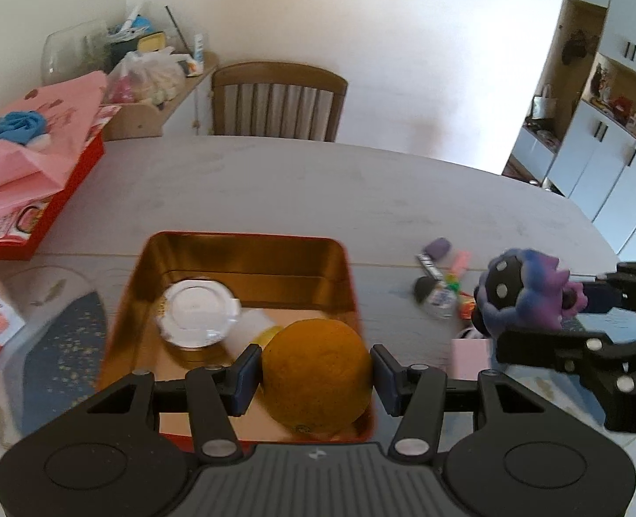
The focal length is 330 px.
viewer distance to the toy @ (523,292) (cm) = 13
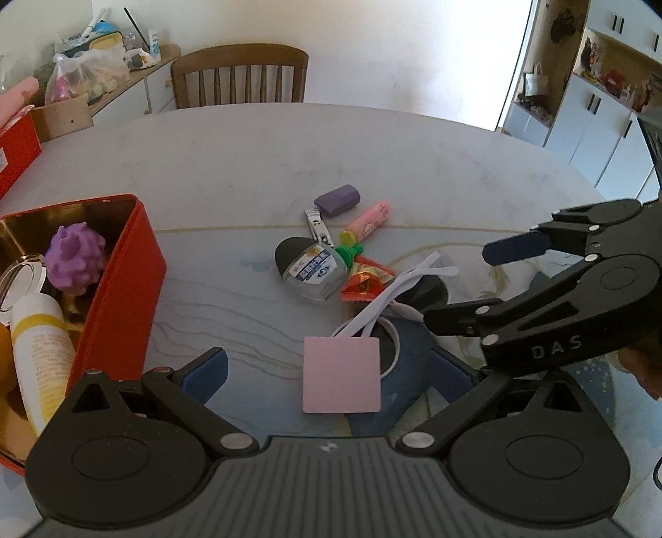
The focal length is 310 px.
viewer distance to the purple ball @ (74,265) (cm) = 15
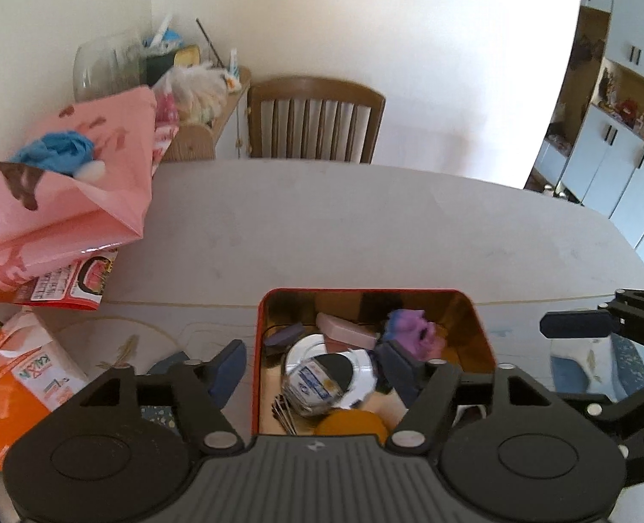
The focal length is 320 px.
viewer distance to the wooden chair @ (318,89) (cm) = 94
